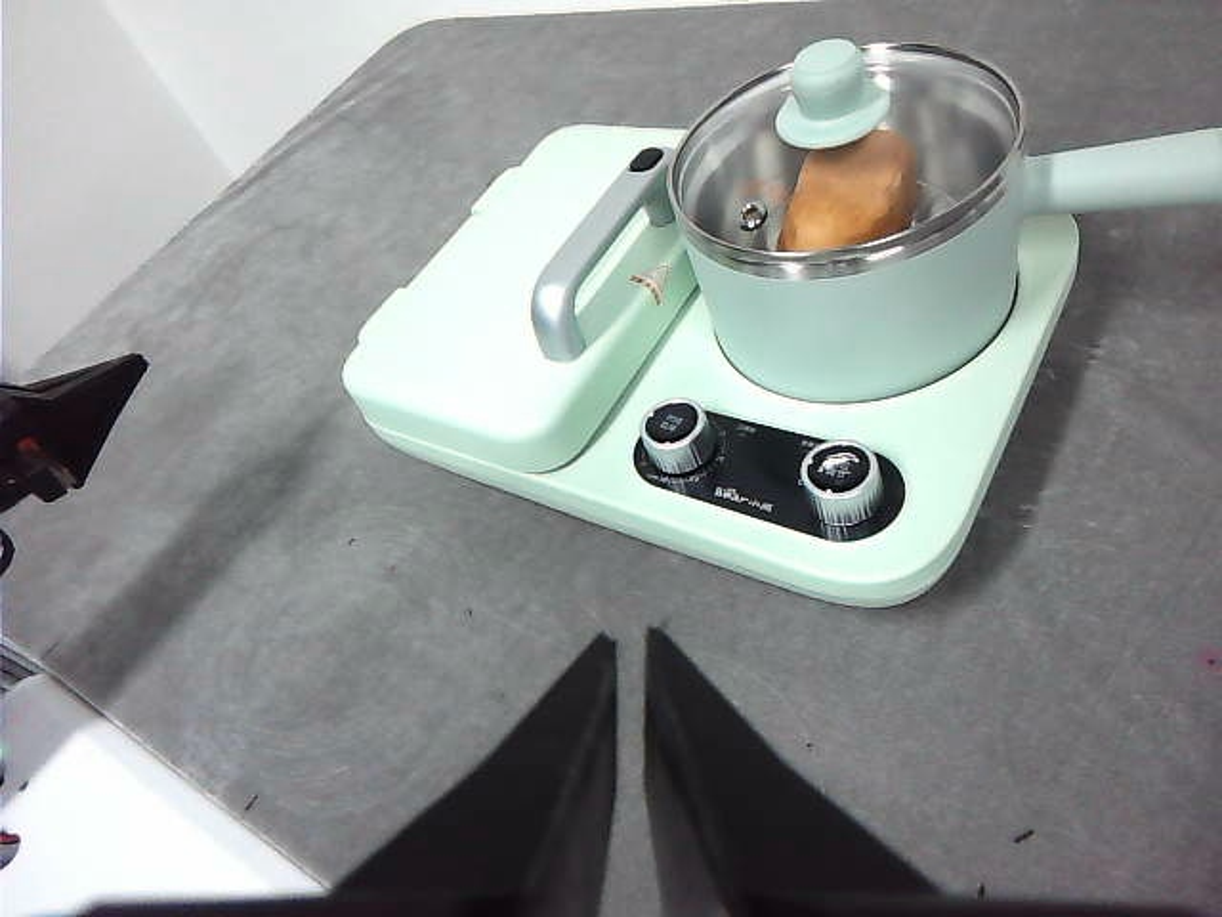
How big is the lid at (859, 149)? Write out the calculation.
Physical size ~ 15.3 cm
Endpoints: (678, 213), (1017, 95)
Size in the image = sqrt((1017 - 678)**2 + (213 - 95)**2) = 359 px
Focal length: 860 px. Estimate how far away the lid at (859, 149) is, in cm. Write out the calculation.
Depth = focal length * physical size / size in the image = 860 * 15.3 / 359 = 36.7 cm
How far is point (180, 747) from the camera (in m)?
0.475
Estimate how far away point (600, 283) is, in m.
0.450
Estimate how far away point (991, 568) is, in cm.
39.8
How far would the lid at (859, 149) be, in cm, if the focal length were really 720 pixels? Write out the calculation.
Depth = focal length * physical size / size in the image = 720 * 15.3 / 359 = 30.7 cm
